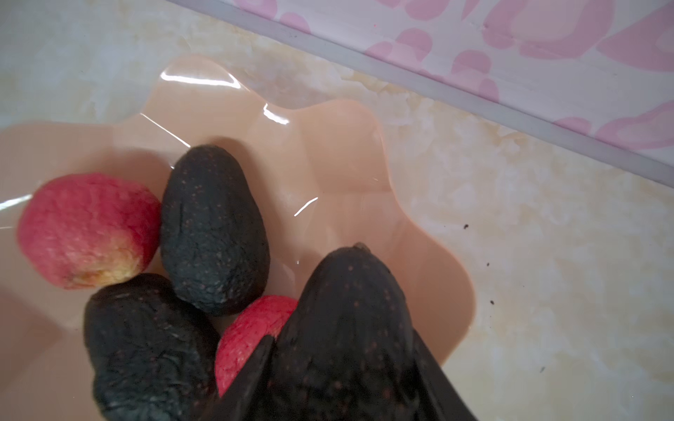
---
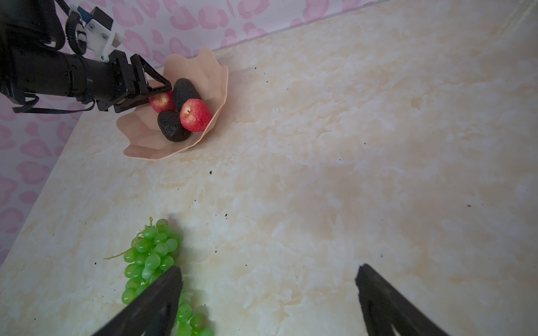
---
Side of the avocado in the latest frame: left.
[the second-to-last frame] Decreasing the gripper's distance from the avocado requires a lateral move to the left.
